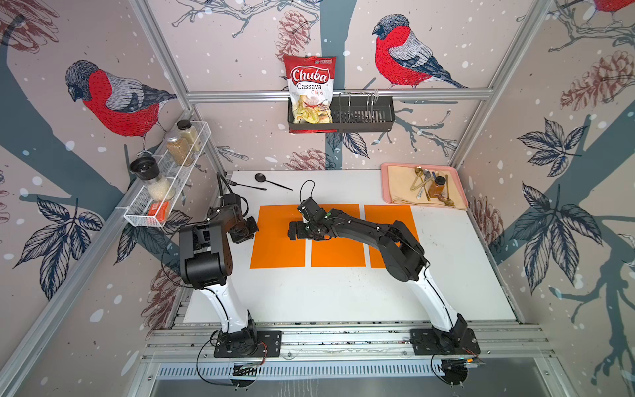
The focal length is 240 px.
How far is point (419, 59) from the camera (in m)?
0.885
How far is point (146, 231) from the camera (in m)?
0.764
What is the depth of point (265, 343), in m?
0.742
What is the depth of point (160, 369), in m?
0.713
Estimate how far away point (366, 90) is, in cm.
97.1
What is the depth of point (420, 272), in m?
0.605
